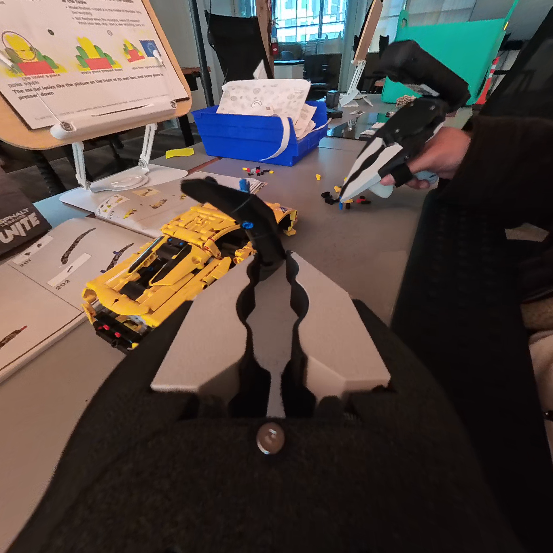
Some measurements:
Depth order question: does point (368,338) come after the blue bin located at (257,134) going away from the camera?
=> nope
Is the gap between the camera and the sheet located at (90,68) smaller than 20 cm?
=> nope
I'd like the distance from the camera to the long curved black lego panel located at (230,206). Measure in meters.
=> 0.087 m, roughly.
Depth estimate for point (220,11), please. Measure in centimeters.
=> Point (220,11) sits about 411.1 cm away.
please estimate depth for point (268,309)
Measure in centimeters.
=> Roughly 24.9 cm from the viewpoint.
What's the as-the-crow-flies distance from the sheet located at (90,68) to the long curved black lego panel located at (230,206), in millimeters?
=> Approximately 478 mm.
